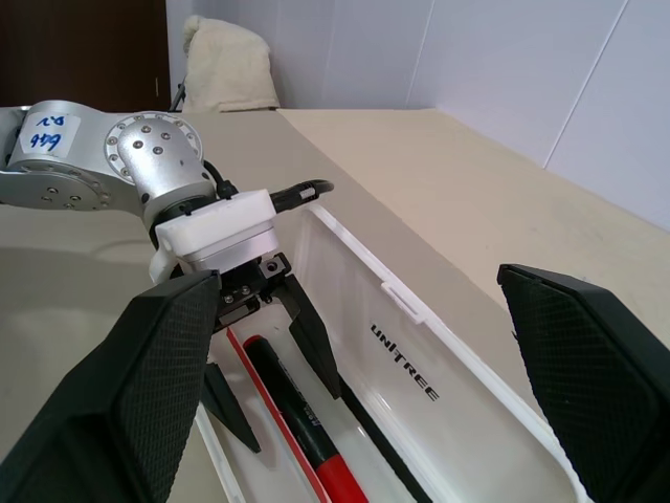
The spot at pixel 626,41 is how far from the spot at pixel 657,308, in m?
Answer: 0.396 meters
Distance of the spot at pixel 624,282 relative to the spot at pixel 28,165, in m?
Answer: 0.538 meters
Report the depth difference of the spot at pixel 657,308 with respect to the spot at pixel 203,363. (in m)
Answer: 0.316 meters
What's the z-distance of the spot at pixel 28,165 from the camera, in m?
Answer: 0.221 meters
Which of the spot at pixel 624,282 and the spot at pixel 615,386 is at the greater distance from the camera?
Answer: The spot at pixel 624,282
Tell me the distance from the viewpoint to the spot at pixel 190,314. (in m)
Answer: 0.082 meters
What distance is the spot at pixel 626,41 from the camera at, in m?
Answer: 0.567 meters
